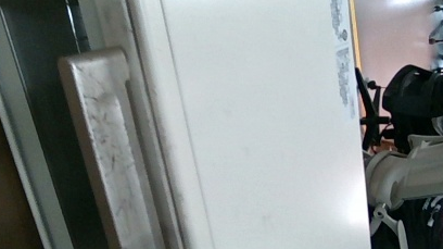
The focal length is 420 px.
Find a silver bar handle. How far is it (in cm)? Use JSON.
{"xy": [119, 182], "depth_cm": 19.1}
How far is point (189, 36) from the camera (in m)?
0.19
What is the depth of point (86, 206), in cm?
26.8
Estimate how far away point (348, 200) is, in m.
0.34
